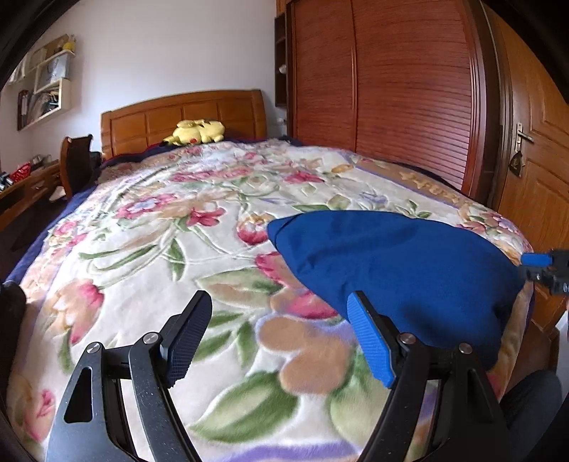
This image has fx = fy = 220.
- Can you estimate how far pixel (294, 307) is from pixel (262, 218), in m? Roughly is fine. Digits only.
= 0.25
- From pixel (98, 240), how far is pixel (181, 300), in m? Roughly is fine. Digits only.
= 0.33
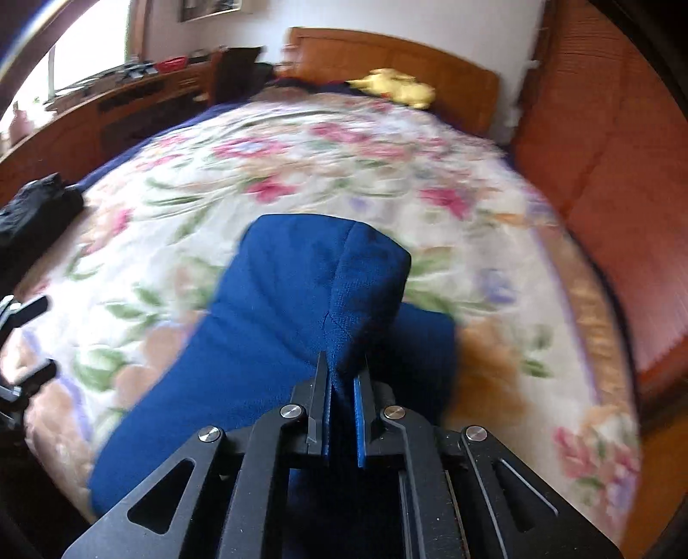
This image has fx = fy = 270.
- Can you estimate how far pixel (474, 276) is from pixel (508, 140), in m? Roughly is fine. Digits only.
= 1.69
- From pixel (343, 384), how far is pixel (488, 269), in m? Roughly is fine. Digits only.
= 0.42
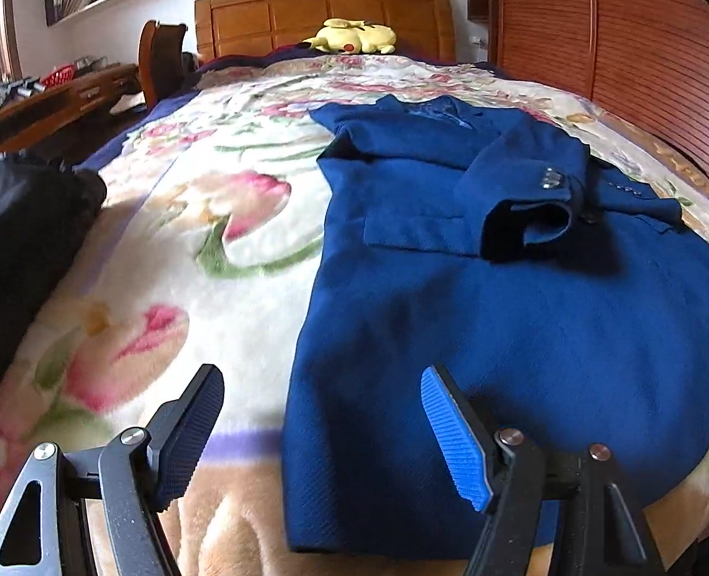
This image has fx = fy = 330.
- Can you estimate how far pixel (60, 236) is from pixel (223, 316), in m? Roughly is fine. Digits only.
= 0.18
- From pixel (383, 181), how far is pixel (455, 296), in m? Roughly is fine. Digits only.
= 0.15
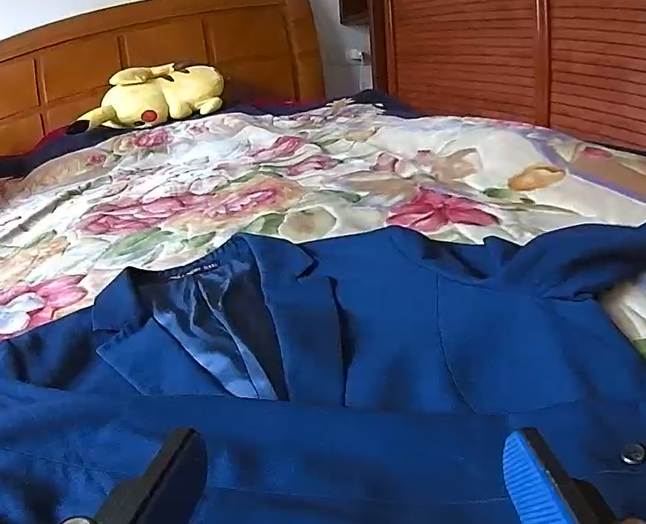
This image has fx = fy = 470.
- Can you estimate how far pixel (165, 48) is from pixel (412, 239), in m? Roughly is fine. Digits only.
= 1.42
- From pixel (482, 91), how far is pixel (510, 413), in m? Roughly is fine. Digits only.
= 1.06
